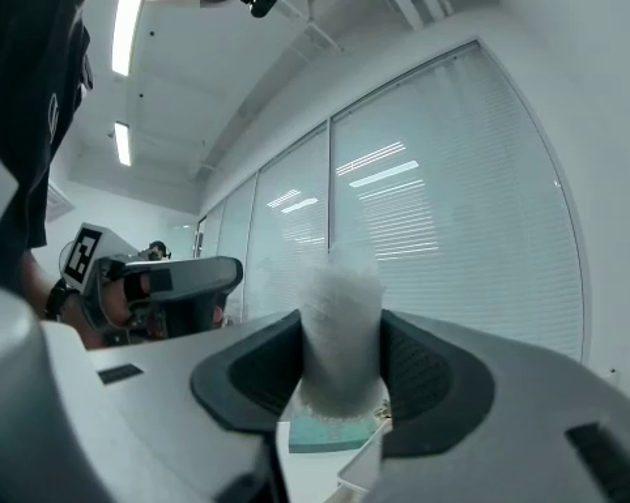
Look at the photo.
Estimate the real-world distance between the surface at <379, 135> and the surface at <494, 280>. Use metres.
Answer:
0.908 metres
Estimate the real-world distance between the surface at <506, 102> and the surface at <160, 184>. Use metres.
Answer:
5.509 metres
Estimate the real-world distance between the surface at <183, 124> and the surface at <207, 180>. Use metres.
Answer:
1.884 metres
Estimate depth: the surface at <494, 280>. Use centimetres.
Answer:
52.6 centimetres
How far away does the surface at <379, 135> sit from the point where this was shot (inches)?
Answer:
36.8 inches
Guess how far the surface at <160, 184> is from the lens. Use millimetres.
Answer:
3758 millimetres
